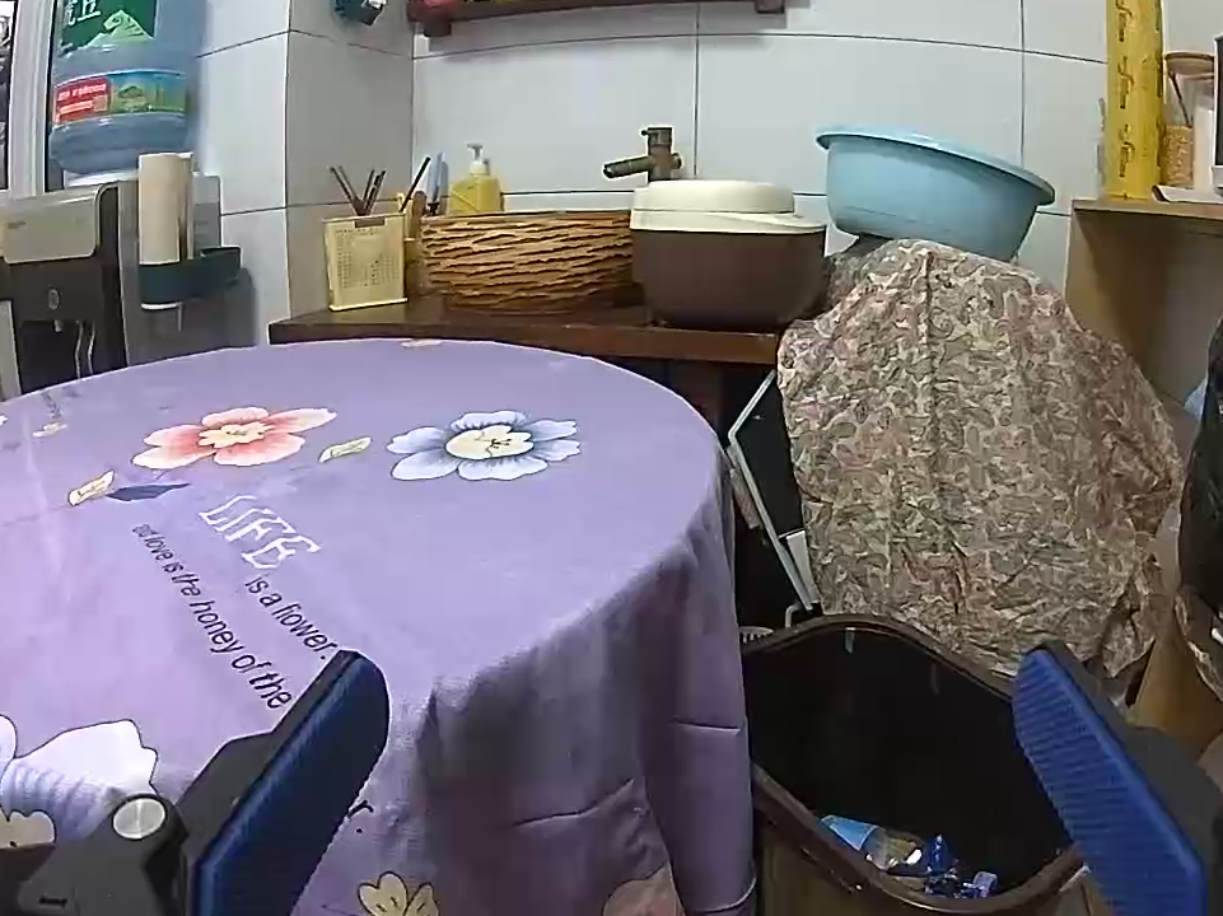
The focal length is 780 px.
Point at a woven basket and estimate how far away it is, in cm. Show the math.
Pixel: (496, 261)
Edges: (525, 212), (530, 310)
Apparent size = sqrt((530 - 525)^2 + (310 - 212)^2) = 98 px
Real size ≈ 13.6 cm
Distance from the camera = focal length * real size / apparent size = 780 * 13.6 / 98 = 108.2 cm
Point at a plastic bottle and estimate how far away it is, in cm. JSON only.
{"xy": [129, 14], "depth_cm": 83.3}
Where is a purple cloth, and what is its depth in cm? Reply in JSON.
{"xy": [518, 548], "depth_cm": 36.6}
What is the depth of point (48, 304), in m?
0.905
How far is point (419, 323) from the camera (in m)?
1.043
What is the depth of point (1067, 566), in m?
0.899
